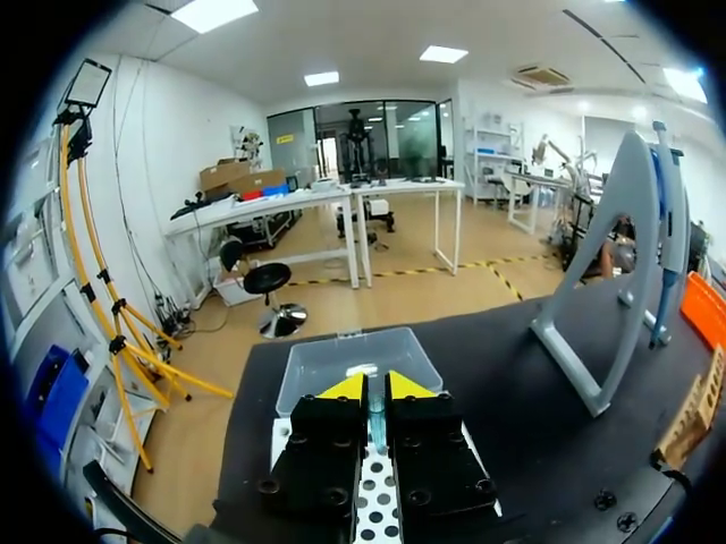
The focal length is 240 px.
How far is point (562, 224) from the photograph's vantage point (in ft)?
7.405

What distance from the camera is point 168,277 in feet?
5.213

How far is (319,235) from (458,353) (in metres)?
3.009

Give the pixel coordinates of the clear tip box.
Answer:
(342, 360)

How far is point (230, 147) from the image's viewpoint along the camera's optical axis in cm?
280.4

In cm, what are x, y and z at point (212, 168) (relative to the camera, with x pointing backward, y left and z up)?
(-199.9, 180.4, 128.7)

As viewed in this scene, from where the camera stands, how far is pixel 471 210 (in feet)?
11.836

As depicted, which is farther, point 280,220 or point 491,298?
point 280,220

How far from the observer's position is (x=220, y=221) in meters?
1.394

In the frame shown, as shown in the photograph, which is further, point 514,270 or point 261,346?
point 514,270

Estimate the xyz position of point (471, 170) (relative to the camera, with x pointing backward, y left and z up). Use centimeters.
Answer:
(-394.6, -181.9, 214.9)

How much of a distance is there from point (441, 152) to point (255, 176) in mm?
4435

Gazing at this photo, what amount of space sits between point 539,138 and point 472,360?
568.0cm

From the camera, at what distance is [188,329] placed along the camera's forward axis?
1.500 metres

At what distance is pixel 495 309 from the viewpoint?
329 millimetres

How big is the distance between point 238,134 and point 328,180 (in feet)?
9.554

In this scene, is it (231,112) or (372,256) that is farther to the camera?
(231,112)

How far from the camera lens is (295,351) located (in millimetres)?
243
